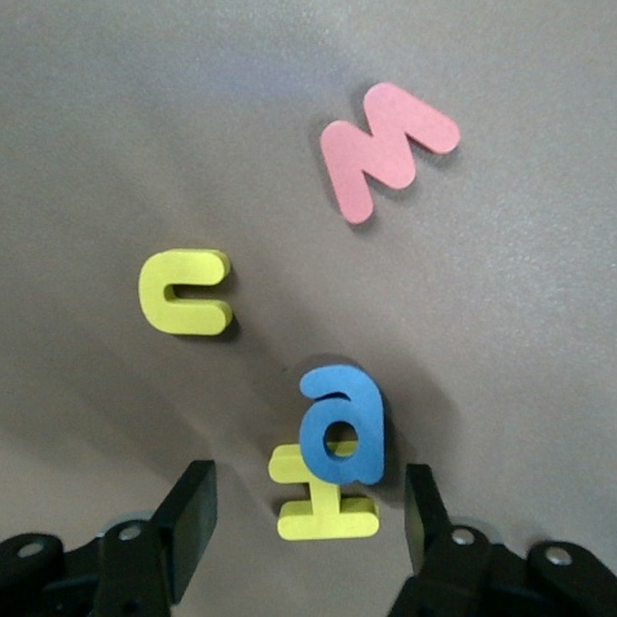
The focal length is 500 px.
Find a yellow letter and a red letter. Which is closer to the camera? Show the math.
Yellow letter: at (327, 503), depth ≈ 15.2 cm
Red letter: at (383, 158), depth ≈ 12.7 cm
Depths: 12.7 < 15.2
Answer: red letter
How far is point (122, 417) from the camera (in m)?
0.16
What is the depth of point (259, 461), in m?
0.16
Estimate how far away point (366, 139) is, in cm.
12.6
